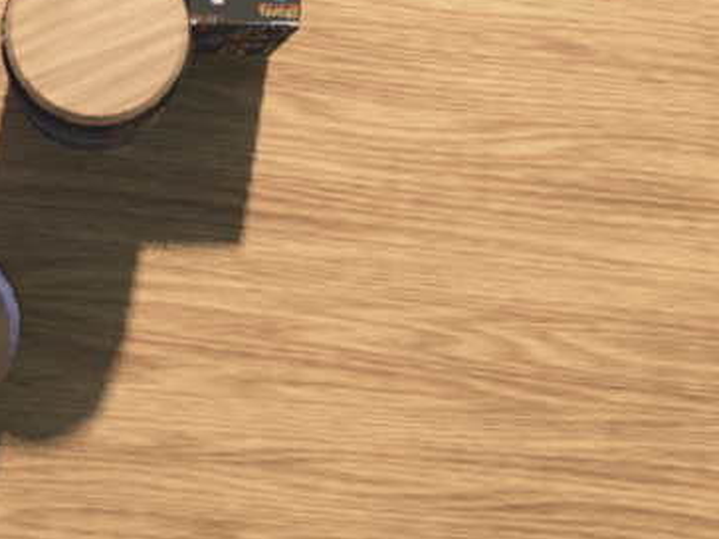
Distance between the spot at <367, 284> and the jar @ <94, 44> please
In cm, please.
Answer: about 18.4 centimetres
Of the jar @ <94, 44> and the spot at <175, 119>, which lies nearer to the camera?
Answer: the jar @ <94, 44>
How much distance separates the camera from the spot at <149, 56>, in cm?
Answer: about 49.8 centimetres
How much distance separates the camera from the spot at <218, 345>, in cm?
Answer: about 63.1 centimetres
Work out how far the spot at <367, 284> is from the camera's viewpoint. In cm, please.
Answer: about 64.1 centimetres
